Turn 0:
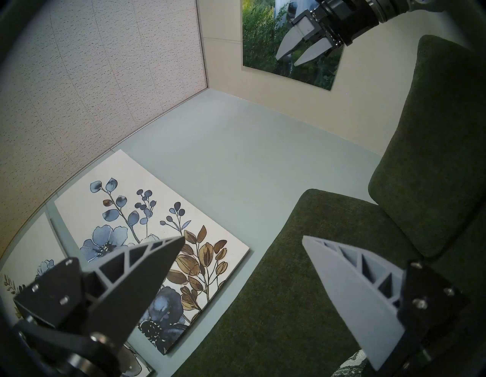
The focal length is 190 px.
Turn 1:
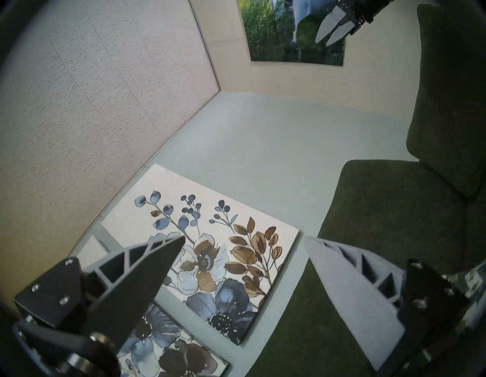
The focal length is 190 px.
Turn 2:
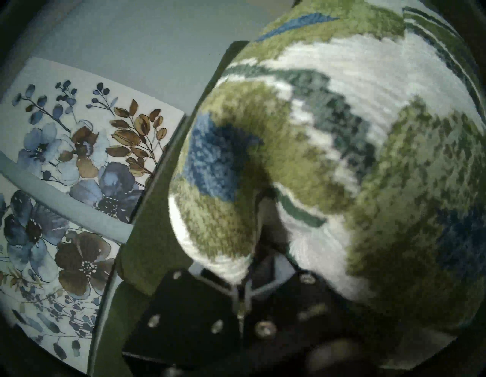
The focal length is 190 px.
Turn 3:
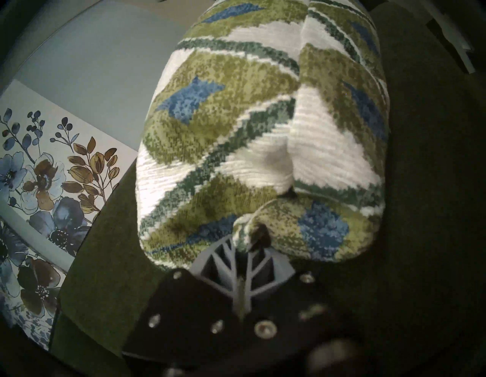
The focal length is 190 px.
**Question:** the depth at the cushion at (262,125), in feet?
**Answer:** 0.3ft

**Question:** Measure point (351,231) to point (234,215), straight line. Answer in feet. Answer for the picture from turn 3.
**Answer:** 0.2ft

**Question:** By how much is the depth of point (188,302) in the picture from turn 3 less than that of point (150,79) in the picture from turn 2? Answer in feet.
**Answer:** 2.8ft

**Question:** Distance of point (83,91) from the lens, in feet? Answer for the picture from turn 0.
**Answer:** 3.4ft

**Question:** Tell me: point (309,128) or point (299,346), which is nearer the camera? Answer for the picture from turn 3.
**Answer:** point (299,346)

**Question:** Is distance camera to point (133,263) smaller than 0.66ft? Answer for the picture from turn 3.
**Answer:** no

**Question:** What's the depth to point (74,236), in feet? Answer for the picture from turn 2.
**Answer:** 2.3ft

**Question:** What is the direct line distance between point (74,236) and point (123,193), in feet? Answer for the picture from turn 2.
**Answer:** 0.9ft

